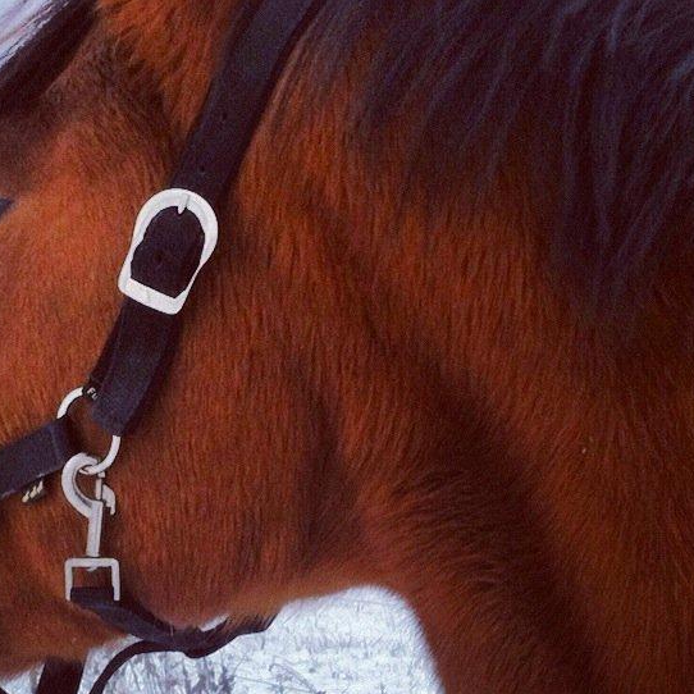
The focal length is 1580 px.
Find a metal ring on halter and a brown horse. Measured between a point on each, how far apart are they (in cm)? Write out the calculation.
Metal ring on halter: at (114, 438), depth ≈ 89.6 cm
Brown horse: at (405, 324), depth ≈ 84.3 cm
Gap across the image ≈ 17.2 cm
Depth gap = 89.6 − 84.3 = 5.3 cm
Straight-line distance = √(gap across the image² + depth gap²) = √(17.2² + 5.3²) = 18.0 cm
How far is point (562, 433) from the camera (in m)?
0.805
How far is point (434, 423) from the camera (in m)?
0.845
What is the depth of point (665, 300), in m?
0.795
